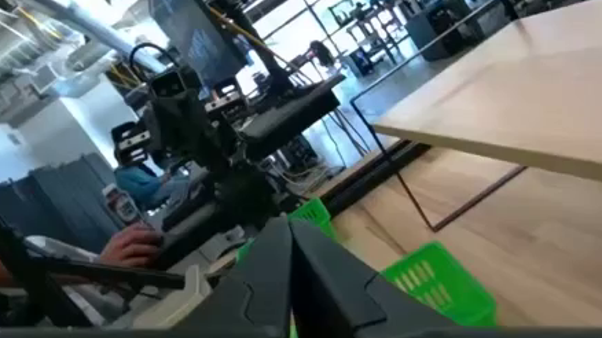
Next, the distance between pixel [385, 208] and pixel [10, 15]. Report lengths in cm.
They're about 300.2 centimetres apart.
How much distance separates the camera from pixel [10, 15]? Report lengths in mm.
Maybe 2641 millimetres.
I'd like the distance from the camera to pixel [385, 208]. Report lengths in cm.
66.2 centimetres from the camera.
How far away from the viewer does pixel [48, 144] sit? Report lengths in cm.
The depth is 374.8 centimetres.
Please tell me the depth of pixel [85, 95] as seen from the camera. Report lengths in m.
Estimated at 3.836 metres.
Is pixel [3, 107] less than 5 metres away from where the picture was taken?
Yes.
